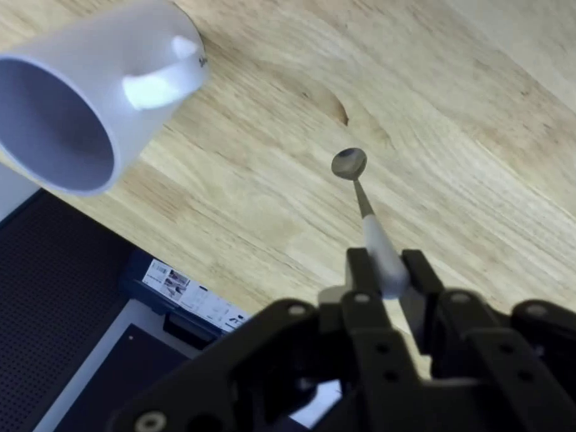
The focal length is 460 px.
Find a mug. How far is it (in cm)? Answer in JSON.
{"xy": [81, 91], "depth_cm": 22.0}
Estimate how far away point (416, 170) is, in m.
0.35
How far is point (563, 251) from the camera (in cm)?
35.7
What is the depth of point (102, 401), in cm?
89.9
